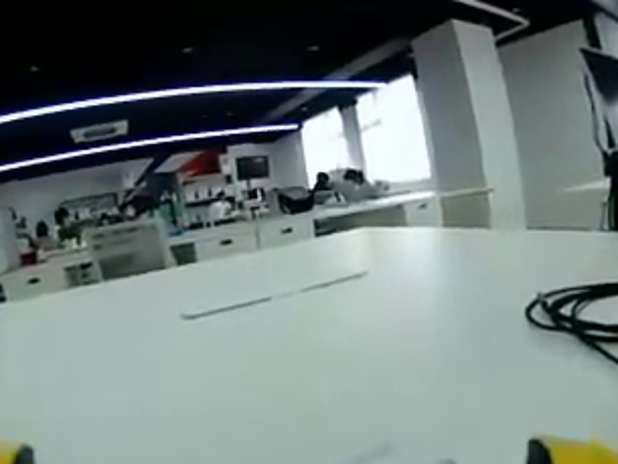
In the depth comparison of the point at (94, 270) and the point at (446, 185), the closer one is the point at (94, 270).
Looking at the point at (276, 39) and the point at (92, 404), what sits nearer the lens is the point at (92, 404).
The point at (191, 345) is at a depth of 44.8 centimeters.
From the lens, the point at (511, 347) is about 31.3 centimeters away.
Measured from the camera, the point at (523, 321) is 36.6 centimeters away.
